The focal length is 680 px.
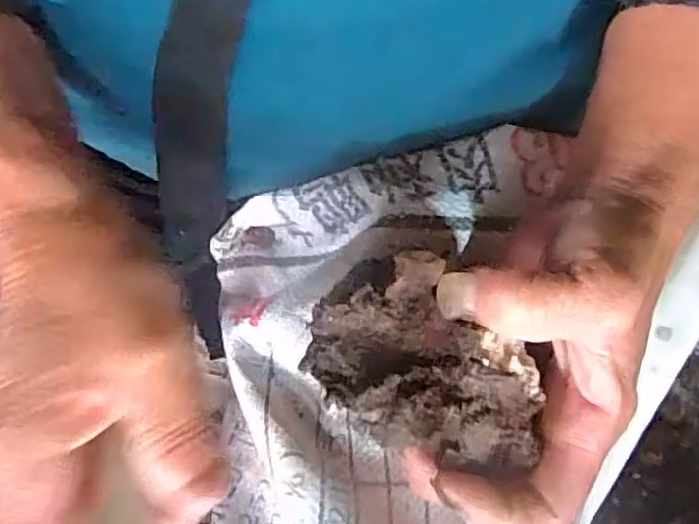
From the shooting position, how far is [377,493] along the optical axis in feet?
0.85

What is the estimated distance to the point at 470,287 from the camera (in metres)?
0.22

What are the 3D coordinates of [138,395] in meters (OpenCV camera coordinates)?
(-0.061, 0.038, 0.194)

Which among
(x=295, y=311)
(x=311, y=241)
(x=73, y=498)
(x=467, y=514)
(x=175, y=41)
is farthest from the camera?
(x=311, y=241)

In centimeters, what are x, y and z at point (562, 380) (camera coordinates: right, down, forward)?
(7.2, 4.0, 23.0)

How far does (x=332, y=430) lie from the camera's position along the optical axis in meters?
0.28

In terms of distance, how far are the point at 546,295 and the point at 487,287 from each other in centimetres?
1.9

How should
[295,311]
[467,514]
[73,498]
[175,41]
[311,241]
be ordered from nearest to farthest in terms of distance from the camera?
[73,498] → [467,514] → [175,41] → [295,311] → [311,241]

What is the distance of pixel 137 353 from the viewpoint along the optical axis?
0.19 metres

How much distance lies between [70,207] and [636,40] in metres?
0.22

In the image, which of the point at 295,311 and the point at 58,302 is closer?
the point at 58,302

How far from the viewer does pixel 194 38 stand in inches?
9.94

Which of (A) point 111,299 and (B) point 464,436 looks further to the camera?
(B) point 464,436

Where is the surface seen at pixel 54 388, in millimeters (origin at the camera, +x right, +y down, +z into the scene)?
(-80, 34, 184)

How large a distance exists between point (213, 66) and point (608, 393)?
18.4 centimetres

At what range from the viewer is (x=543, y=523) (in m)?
0.21

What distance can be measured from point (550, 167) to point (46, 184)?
0.21 meters

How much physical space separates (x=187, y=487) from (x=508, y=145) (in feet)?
0.63

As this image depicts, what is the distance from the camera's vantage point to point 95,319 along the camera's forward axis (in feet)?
0.62

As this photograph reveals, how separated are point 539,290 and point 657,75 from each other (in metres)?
0.11

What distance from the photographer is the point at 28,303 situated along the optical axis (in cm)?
19.3

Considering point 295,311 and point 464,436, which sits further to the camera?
point 295,311

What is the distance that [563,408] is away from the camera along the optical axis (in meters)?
0.23
